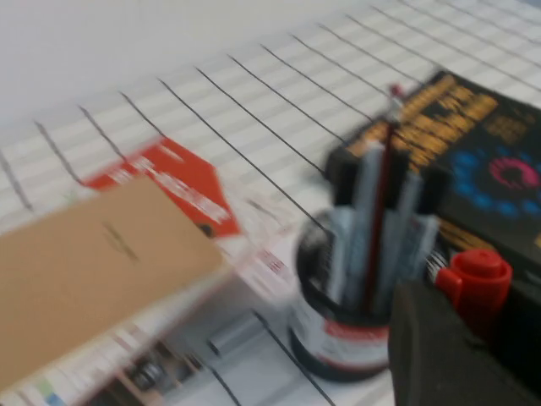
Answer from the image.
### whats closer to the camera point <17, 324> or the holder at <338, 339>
The holder at <338, 339> is the nearer one.

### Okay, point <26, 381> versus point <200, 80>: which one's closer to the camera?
Point <26, 381> sits closer.

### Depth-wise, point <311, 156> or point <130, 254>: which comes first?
Point <130, 254> is nearer the lens.

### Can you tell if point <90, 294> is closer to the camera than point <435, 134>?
yes

